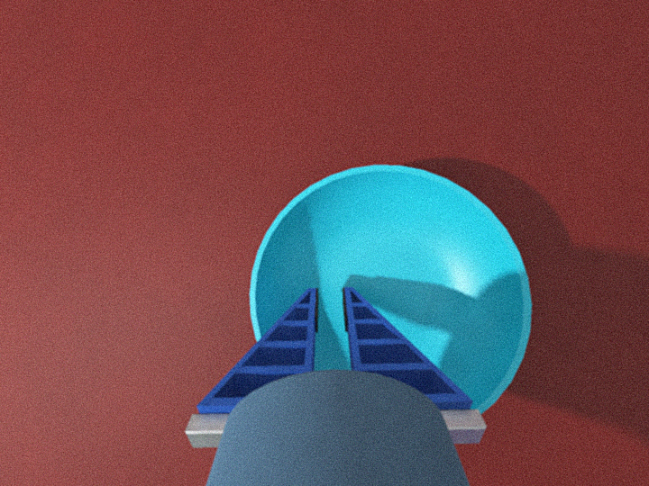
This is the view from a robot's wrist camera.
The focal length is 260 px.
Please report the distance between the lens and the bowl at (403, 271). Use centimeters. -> 15.4 cm
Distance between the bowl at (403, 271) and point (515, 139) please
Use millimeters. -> 98 mm
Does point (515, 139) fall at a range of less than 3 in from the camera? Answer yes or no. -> No
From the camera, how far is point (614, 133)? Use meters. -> 0.140 m
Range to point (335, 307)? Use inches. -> 6.3 in
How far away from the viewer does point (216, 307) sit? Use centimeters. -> 18.2 cm
